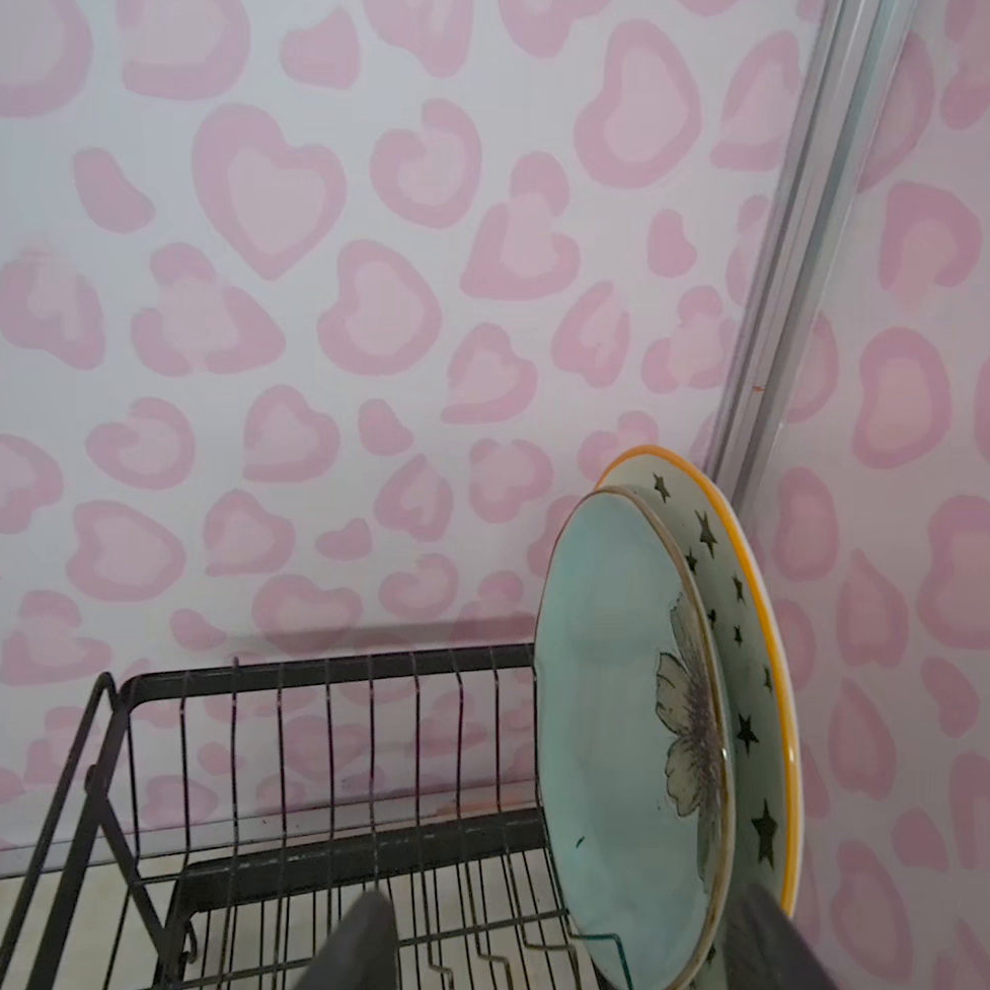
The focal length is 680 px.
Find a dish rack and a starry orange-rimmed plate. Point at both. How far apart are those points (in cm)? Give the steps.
Dish rack: pixel (327, 665), depth ~ 37.7 cm
Starry orange-rimmed plate: pixel (748, 685), depth ~ 22.9 cm
Difference in the image plane ~ 19.2 cm
Depth difference = 37.7 - 22.9 = 14.8 cm
Total distance = sqrt(difference in the image plane**2 + depth difference**2) = sqrt(19.2**2 + 14.8**2) = 24.2 cm
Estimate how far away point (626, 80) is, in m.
0.362
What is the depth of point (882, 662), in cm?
39.1
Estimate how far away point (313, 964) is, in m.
0.078
